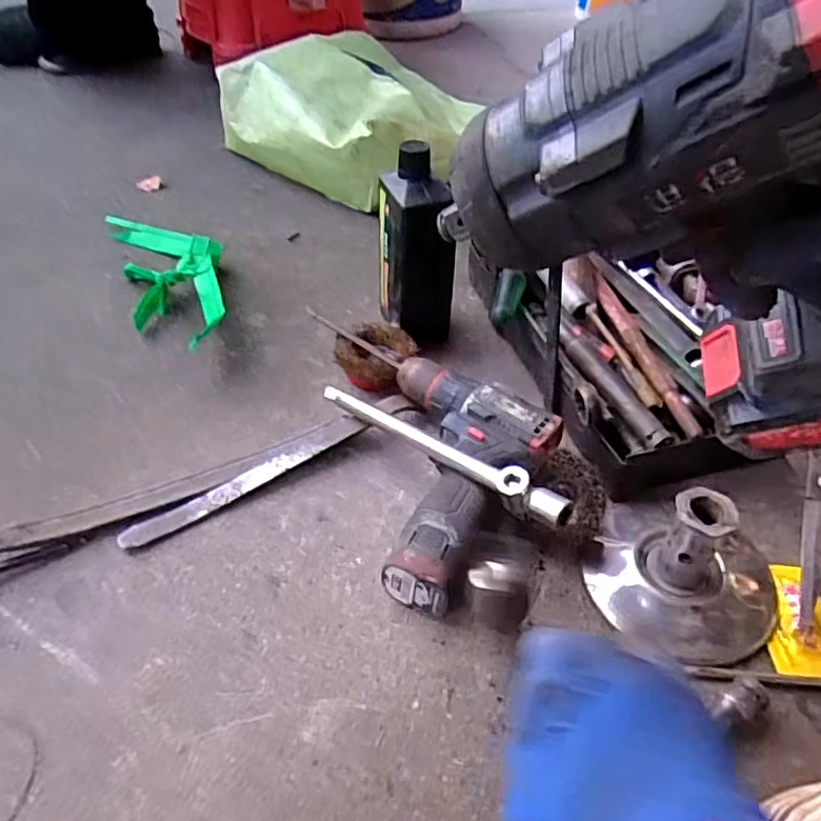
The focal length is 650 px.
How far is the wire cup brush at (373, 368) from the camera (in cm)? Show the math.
Edge pixels: (333, 350), (419, 350)
Actual size across the line of sight: about 8.4 cm
Size in pixels = 419 - 333 = 86 px
Distance from the camera = focal length * actual size / size in pixels = 650 * 8.4 / 86 = 63.5 cm
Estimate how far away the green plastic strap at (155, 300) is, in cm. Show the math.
Edge pixels: (191, 234), (191, 349)
Actual size across the line of sight: about 12.4 cm
Size in pixels = 349 - 234 = 115 px
Distance from the camera = focal length * actual size / size in pixels = 650 * 12.4 / 115 = 70.1 cm
